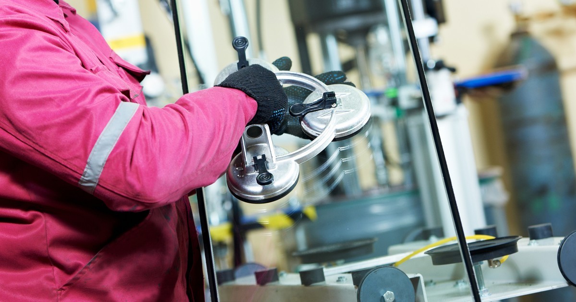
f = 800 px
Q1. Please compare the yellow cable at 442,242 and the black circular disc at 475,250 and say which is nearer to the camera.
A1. the black circular disc

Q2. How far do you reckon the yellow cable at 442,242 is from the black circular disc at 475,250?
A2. 360 millimeters

